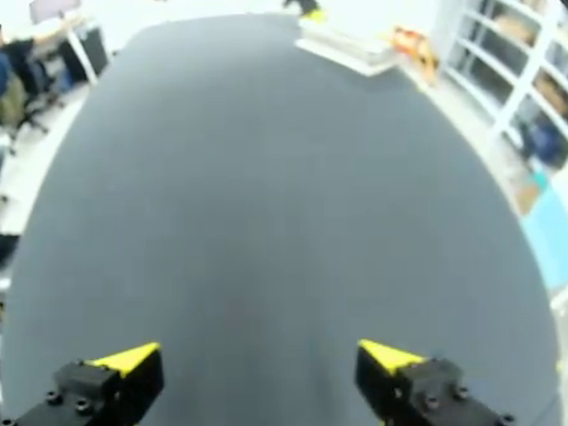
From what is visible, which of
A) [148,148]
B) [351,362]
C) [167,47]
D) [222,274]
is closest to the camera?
[351,362]

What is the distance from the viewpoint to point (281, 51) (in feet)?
1.664

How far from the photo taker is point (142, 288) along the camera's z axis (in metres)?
0.198

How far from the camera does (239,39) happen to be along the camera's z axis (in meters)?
0.542

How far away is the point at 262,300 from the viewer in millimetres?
206

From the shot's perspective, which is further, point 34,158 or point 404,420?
point 34,158

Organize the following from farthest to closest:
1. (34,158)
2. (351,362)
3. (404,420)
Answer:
(34,158) → (351,362) → (404,420)

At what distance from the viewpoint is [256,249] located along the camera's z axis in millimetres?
232

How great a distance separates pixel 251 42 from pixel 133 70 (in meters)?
0.266

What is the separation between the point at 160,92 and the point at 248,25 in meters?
0.431

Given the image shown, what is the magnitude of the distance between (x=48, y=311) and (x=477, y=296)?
0.437 metres

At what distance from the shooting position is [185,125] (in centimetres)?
32.5

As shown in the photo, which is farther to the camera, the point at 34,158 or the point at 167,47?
the point at 34,158

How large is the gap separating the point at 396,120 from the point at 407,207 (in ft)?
0.593

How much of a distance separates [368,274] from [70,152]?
1.345ft

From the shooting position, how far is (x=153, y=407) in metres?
0.143

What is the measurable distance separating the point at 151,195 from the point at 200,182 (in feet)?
0.176

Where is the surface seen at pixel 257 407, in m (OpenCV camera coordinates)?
(-0.016, 0.139, 0.156)

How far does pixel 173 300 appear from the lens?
19.6 centimetres

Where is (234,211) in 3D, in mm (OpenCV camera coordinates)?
(-46, -1, 252)

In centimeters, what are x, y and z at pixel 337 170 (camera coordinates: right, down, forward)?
(6.0, -4.9, 30.0)

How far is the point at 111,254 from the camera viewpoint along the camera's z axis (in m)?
0.212

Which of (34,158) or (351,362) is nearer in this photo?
(351,362)
